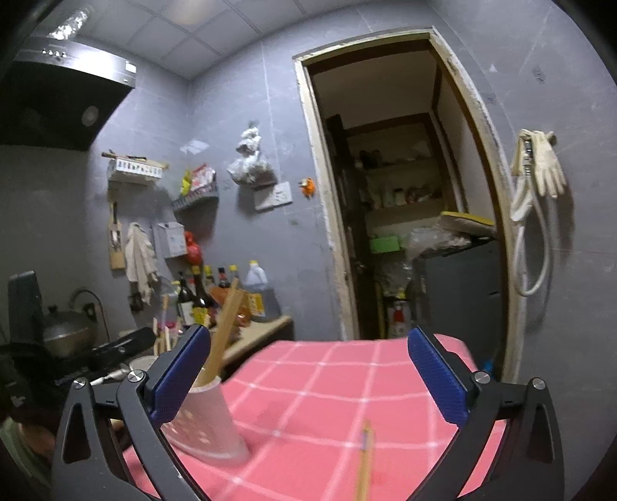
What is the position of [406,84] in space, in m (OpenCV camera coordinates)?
(0.842, -1.454, 1.474)

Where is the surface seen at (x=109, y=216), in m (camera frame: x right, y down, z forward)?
(-0.831, -0.174, 0.735)

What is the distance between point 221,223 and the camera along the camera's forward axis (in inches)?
43.07

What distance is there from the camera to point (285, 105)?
36.67 inches

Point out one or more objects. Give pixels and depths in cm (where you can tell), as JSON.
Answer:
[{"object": "basket", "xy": [204, 420], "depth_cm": 20.8}, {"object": "loose chopsticks", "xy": [364, 463]}, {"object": "cloth", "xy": [328, 385], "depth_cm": 38.1}]

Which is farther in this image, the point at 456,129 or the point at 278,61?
the point at 456,129

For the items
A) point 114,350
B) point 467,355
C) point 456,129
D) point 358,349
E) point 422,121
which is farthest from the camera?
point 422,121

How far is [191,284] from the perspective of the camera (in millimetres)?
1022

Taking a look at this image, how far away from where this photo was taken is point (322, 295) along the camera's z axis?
0.93m

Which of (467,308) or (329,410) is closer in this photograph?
(329,410)

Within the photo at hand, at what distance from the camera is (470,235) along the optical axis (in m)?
1.10

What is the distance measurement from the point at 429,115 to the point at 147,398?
2.45 metres

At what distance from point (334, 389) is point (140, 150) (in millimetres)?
1276

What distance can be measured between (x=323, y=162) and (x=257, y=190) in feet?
1.03

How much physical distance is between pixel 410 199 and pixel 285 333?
1641 millimetres

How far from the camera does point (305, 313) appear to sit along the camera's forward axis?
3.156ft

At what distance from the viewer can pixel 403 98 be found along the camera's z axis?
1678 millimetres

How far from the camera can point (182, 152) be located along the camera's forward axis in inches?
45.35
